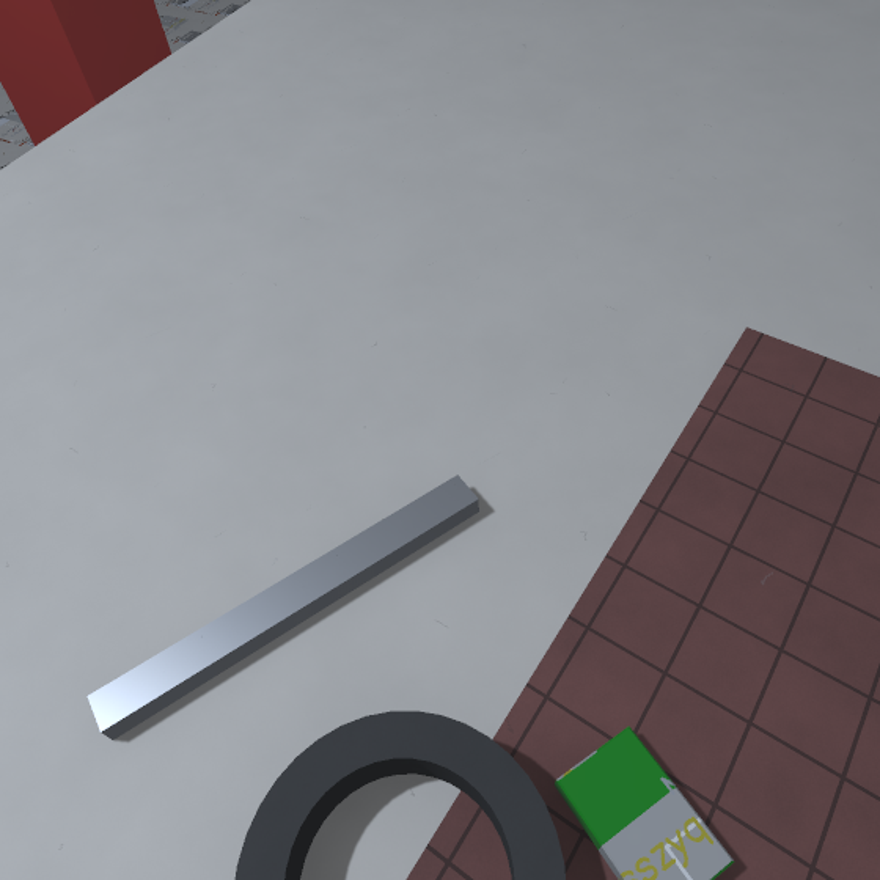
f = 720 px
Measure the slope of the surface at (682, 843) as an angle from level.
0°.

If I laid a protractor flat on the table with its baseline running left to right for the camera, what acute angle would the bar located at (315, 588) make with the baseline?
34°.

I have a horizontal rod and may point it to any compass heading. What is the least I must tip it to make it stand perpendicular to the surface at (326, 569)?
90°.

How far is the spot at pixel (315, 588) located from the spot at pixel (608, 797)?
14.4 cm.

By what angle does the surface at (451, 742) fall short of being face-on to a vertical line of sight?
0°.

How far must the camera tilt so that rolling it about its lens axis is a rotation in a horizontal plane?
37°.

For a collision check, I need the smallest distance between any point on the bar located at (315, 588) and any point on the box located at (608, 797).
11.5 cm.

